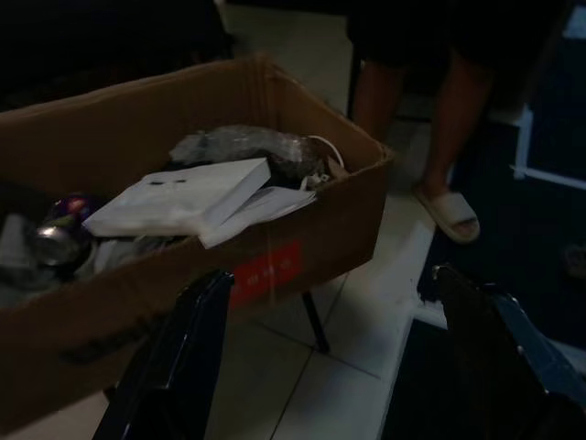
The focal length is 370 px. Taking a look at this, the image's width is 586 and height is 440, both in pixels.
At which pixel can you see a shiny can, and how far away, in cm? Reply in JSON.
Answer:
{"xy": [58, 240], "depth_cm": 44.0}

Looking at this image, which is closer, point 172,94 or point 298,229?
point 298,229

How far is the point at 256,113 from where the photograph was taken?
584mm

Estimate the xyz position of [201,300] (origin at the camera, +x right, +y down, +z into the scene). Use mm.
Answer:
(-22, 18, 85)

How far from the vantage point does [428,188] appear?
111.9 centimetres

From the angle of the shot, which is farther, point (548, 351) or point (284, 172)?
point (284, 172)

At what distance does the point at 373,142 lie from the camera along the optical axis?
1.388ft

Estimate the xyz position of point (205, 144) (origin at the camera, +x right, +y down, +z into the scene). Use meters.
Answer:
(-0.117, -0.093, 0.469)

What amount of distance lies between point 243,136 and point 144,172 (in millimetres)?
186

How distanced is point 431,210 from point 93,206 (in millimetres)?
896

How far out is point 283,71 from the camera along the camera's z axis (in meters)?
0.529

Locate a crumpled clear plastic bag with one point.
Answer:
(239,146)

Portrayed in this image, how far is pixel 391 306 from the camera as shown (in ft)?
2.926

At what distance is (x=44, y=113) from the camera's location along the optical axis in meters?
0.454

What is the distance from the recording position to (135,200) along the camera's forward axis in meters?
0.393

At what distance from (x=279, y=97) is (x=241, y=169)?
223 mm

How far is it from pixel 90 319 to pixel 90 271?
16.3cm

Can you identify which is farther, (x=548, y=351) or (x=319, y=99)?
(x=319, y=99)

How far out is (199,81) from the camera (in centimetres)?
51.7
